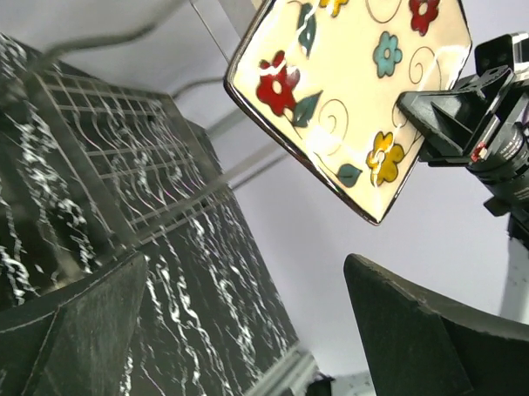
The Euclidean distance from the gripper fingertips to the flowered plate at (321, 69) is 15 cm.
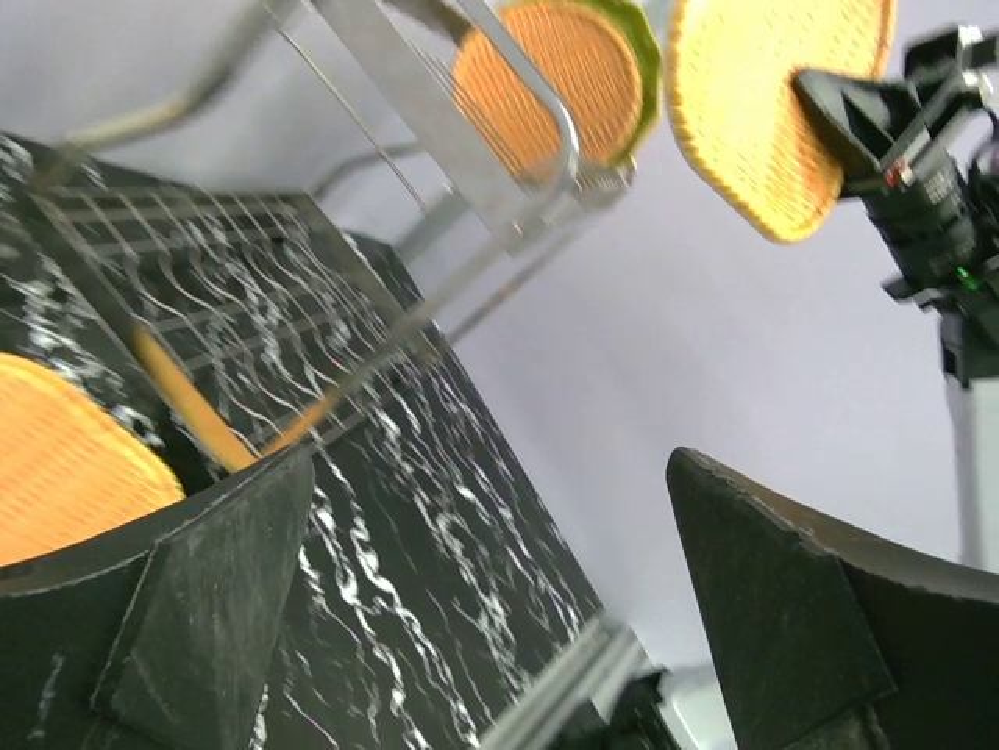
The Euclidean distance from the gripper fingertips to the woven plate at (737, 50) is 31 cm.
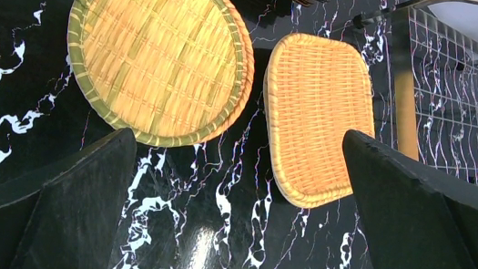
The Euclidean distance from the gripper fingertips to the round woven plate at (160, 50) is 21 cm.
